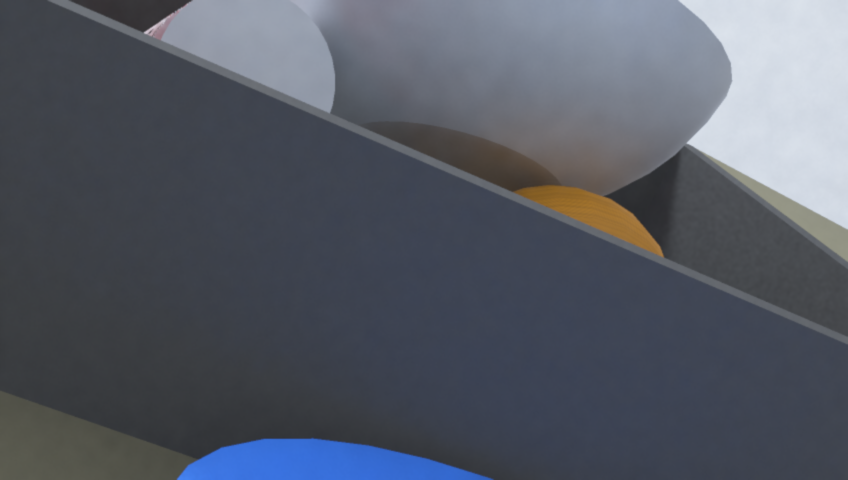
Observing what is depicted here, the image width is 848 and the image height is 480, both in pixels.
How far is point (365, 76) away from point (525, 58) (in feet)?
0.14

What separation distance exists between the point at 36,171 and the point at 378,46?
145 millimetres

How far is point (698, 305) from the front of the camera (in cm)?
40.1

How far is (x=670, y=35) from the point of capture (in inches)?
18.98

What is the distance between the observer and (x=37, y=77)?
0.35 m

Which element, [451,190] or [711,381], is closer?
[451,190]

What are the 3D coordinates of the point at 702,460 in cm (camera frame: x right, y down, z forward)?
(6.1, 4.9, 41.4)

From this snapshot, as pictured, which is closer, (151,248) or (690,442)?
(151,248)

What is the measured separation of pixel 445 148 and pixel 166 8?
14.4cm

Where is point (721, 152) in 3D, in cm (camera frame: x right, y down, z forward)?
(51.8, -15.2, 327.5)

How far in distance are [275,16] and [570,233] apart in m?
0.12

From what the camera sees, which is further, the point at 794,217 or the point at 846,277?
the point at 794,217

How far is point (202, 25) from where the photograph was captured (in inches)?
18.51

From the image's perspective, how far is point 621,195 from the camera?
2.192 feet

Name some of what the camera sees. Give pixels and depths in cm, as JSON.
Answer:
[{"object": "bowl", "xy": [527, 83], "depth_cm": 47.7}]

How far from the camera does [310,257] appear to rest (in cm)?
37.6

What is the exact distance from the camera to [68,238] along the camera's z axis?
0.36 m

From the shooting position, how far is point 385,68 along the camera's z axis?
48.4cm
